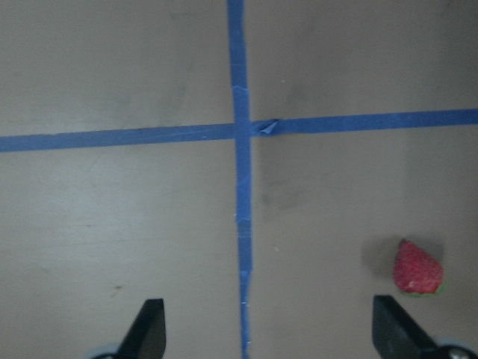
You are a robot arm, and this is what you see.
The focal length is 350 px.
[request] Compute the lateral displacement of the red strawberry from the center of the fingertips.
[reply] right 102 mm
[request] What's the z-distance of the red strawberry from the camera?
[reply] 225 mm
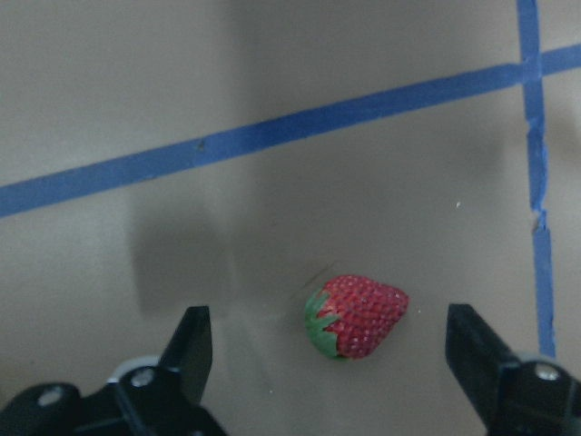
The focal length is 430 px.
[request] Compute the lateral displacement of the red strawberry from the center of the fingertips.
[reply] right 7 mm
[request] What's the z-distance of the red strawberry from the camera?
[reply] 151 mm
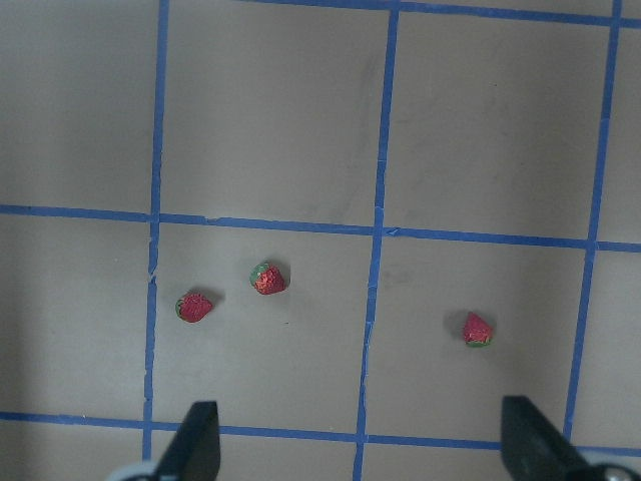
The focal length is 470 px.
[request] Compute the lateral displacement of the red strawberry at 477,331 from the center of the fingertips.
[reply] right 149 mm
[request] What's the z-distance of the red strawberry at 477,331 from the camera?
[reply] 491 mm
